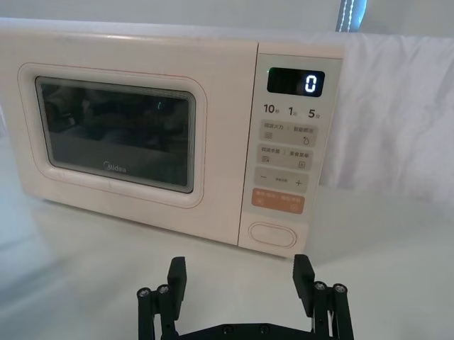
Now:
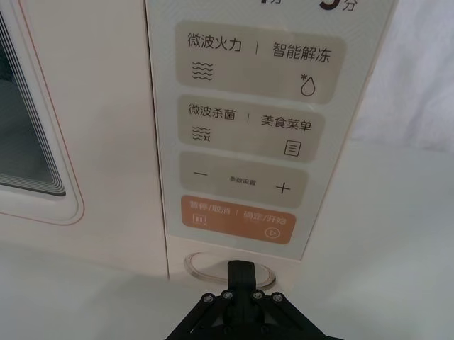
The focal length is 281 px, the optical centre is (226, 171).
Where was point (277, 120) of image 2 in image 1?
[295, 153]
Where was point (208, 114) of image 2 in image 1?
[269, 151]
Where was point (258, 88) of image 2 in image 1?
[288, 141]
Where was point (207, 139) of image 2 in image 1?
[267, 161]
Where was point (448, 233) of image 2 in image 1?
[412, 243]
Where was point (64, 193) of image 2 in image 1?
[191, 192]
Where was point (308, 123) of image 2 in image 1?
[307, 154]
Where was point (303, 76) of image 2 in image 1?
[304, 137]
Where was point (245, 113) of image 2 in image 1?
[283, 150]
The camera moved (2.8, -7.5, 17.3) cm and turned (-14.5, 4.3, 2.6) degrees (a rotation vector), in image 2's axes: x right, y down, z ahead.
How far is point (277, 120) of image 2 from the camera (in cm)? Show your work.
In image 1: (295, 153)
Lens distortion: small
With the camera's turn undone = (295, 153) rotated by (14.5, -4.3, -2.6) degrees = (273, 77)
Shift in y = 77 - 120 = -43 px
Pixels from centre = 77 - 171 = -94 px
Depth = (focal length * move down - pixels from centre * move ahead) / shift = (281 * (-7.5) - (-94) * 17.3) / (-43) = (-2107.5 - (-1626.2)) / (-43) = -481.3 / (-43) = 11.2 cm
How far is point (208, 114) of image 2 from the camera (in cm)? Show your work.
In image 1: (269, 151)
Lens distortion: small
With the camera's turn undone = (269, 151) rotated by (14.5, -4.3, -2.6) degrees = (247, 76)
Shift in x = 247 - 208 = 39 px
Pixels from centre = 247 - 226 = 21 px
Depth = (focal length * move right - pixels from centre * move ahead) / shift = (281 * 2.8 - 21 * 17.3) / 39 = (786.8 - 363.3) / 39 = 423.5 / 39 = 10.9 cm
